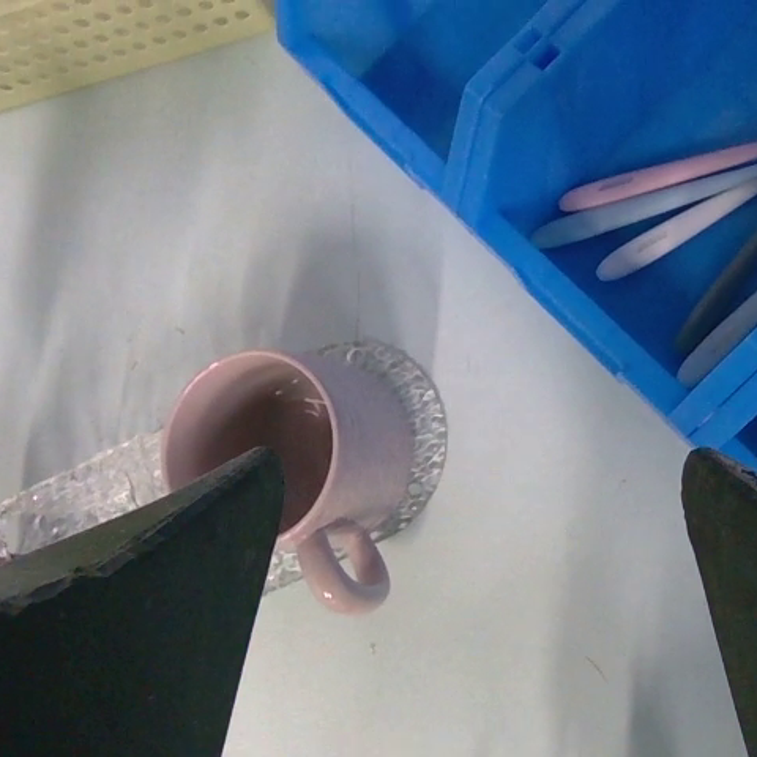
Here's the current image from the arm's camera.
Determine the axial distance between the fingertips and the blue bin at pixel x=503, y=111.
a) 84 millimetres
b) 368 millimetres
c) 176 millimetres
c
